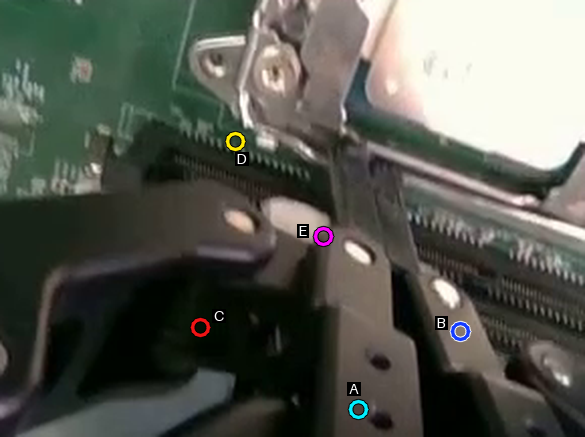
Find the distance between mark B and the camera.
11.9 cm
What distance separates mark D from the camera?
16.0 cm
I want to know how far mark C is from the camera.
11.2 cm
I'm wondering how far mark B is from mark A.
4.0 cm
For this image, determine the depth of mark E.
12.4 cm
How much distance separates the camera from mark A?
8.4 cm
